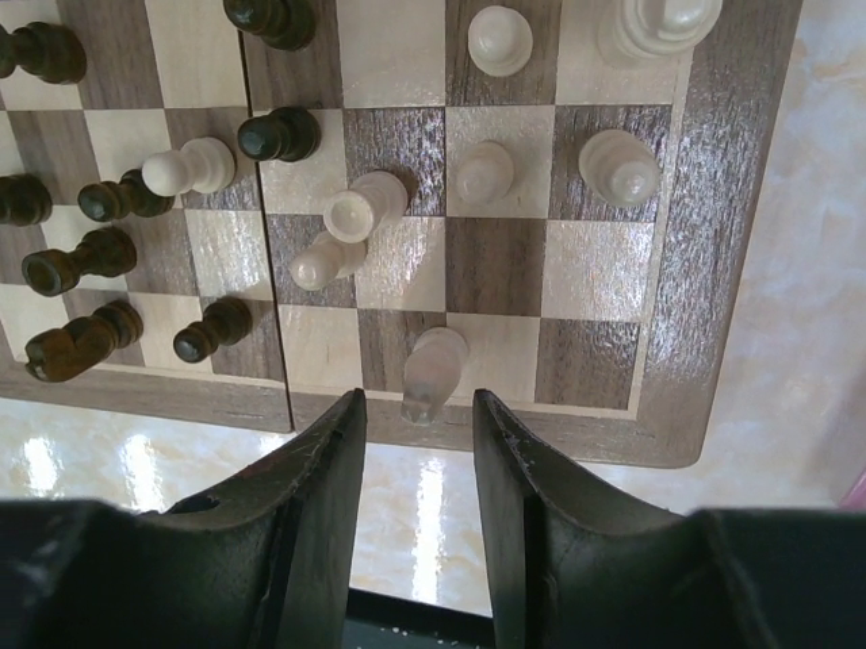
If a grasp were aimed at the exact centre of this view, on which side of the dark pawn at <103, 253> would the gripper close, left or right?
Answer: right
If a plan requires the dark pawn at <103, 253> to be left of the gripper in the camera view, is that requirement met?
Answer: yes
